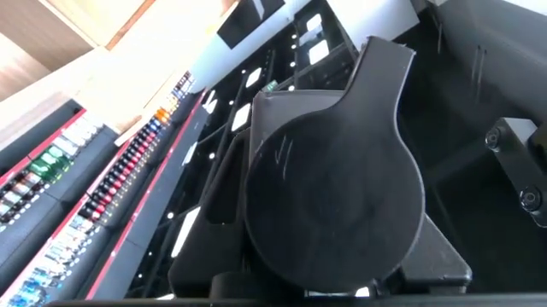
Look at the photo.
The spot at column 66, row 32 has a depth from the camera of 25 in.
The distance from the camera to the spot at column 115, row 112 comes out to 30 in.
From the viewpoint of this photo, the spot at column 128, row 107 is 30 in away.
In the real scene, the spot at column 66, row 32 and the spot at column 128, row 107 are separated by 9 in, point to point.
